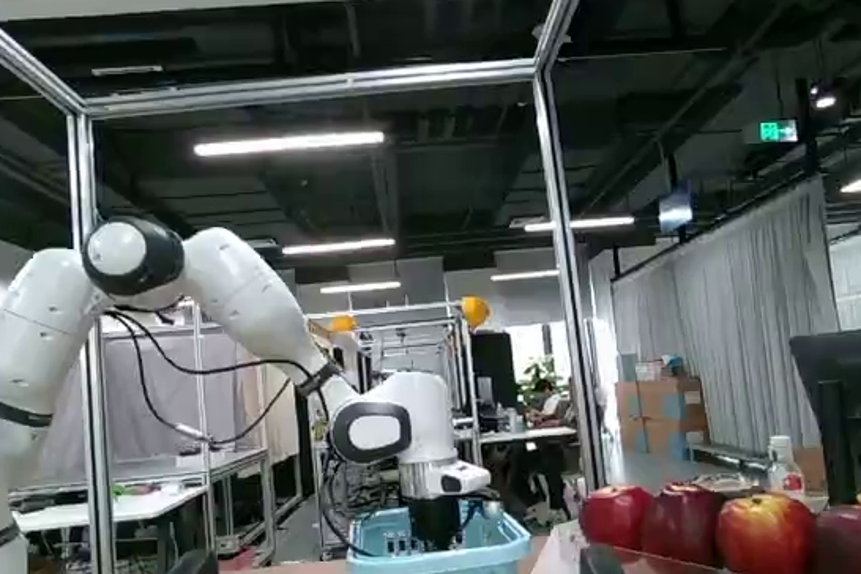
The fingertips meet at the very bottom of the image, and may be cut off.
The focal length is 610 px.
To line the gripper up with the apple at pixel (680, 519), it needs to move 21.6 cm right.
In the pointing direction, the distance still to close between the jaws and the apple at pixel (680, 519) is 35.6 cm.
